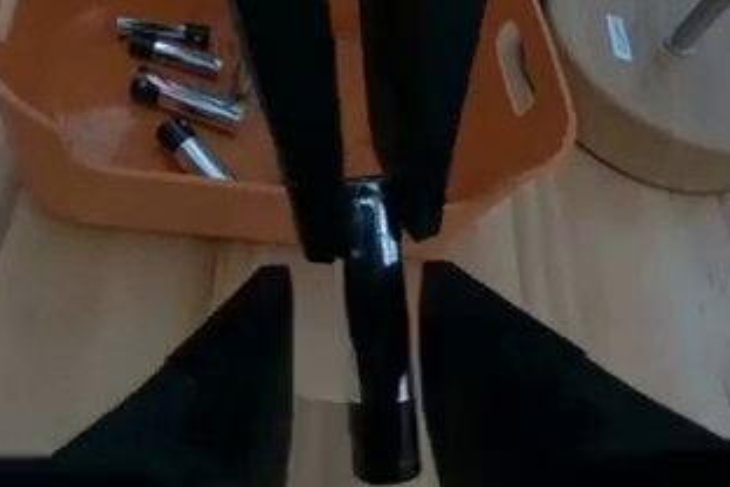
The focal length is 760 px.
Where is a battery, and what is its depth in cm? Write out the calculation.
Location: (368, 214)
Endpoints: (371, 180), (387, 484)
Size in the image = √((387 − 371)² + (484 − 180)²) = 304 px
Actual size ≈ 4.2 cm
Distance = focal length × actual size ÷ size in the image = 760 × 4.2 ÷ 304 = 10.5 cm
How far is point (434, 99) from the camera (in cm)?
9.9
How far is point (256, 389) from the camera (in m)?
0.068
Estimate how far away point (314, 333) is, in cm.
28.3
